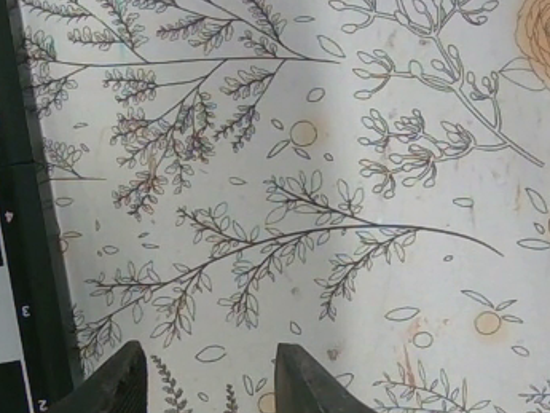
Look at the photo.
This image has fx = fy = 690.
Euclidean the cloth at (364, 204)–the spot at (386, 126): 28 mm
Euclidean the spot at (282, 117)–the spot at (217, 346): 82 mm
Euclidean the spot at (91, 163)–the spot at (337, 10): 100 mm
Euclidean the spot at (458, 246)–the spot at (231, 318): 81 mm
